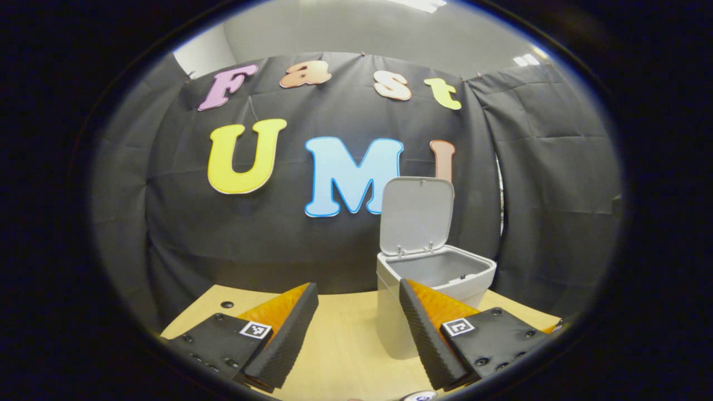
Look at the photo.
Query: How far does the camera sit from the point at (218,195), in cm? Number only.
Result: 50.9
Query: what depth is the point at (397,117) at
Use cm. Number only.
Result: 66.3
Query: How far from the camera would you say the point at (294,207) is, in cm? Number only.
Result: 59.5
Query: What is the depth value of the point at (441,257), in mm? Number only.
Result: 416
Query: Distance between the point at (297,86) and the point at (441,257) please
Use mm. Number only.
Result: 886
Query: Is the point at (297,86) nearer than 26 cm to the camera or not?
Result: nope
